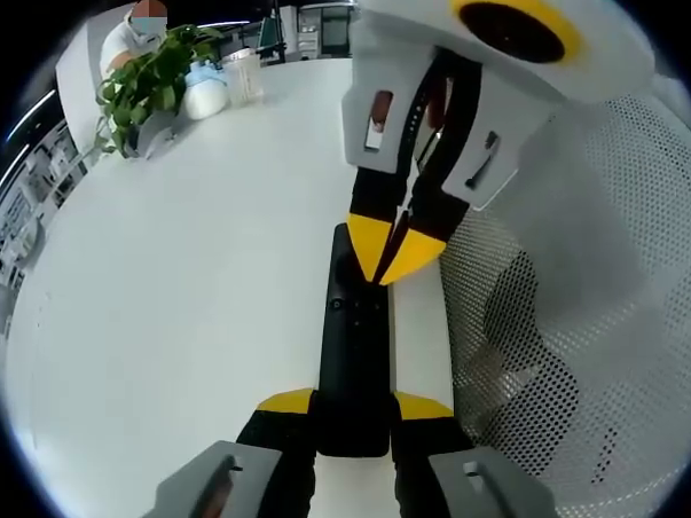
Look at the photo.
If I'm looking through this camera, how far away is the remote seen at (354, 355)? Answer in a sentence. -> Seen from the camera, the remote seen at (354, 355) lies at a depth of 0.122 meters.
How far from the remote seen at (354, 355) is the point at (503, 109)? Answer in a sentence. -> From the point at (503, 109) to the remote seen at (354, 355) it is 0.136 meters.
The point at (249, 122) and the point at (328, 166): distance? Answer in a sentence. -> Measured point to point, the point at (249, 122) and the point at (328, 166) are 0.249 meters apart.
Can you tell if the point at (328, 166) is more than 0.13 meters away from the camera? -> Yes.
